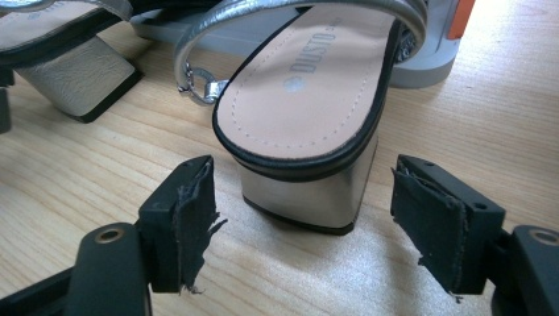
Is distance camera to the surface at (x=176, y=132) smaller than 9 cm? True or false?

false

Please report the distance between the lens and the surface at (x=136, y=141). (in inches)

6.4 in

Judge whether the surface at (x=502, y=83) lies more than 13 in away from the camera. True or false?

false

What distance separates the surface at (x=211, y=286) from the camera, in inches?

4.4 in

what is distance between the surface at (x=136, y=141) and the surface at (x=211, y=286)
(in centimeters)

9.6 cm

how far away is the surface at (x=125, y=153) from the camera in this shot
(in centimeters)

15.8 cm

